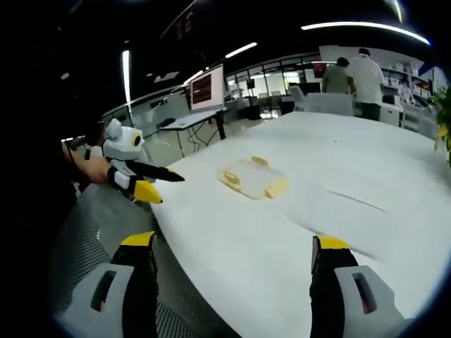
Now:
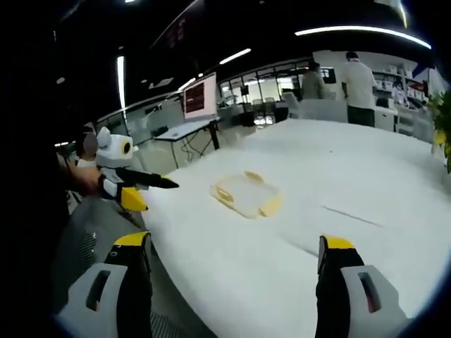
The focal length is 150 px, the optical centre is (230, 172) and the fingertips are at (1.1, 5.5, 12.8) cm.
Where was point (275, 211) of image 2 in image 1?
[281, 194]
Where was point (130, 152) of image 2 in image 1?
[140, 144]
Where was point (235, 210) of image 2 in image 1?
[241, 192]
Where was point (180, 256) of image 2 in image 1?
[187, 238]
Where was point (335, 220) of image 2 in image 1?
[340, 203]
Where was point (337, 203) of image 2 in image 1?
[341, 188]
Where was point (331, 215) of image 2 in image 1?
[335, 199]
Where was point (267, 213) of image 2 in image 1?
[273, 194]
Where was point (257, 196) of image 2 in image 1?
[263, 179]
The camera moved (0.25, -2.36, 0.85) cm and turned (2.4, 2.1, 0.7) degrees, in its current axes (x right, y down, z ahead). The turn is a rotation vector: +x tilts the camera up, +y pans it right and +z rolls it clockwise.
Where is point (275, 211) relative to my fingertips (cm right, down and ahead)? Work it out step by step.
In image 1: (281, 194)
Lens distortion: too large to triangulate
Estimated depth ≈ 28.7 cm
Right of the camera ≈ 9.0 cm
Down from the camera ≈ 8.0 cm
Offset = (right, down, depth) - fingertips = (9.0, 8.0, 28.7) - (1.1, 5.5, 12.8) = (7.9, 2.5, 15.9) cm
Between the fingers? no
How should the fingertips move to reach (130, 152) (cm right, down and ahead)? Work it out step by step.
In image 1: (140, 144)
Lens distortion: too large to triangulate
Estimated depth ≈ 25.6 cm
Right of the camera ≈ -20.5 cm
Down from the camera ≈ -4.0 cm
Offset = (right, down, depth) - fingertips = (-20.5, -4.0, 25.6) - (1.1, 5.5, 12.8) = (-21.6, -9.5, 12.8) cm
Between the fingers? no
